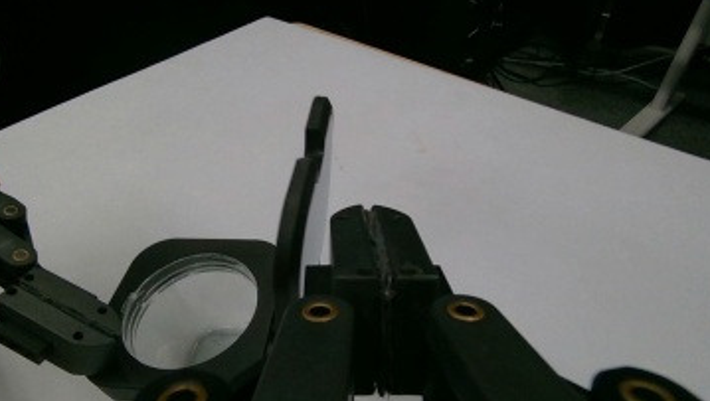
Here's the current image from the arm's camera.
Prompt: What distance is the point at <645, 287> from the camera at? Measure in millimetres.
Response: approx. 265 mm

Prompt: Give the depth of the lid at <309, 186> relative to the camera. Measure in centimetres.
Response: approx. 8.3 cm

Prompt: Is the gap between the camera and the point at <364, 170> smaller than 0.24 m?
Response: no

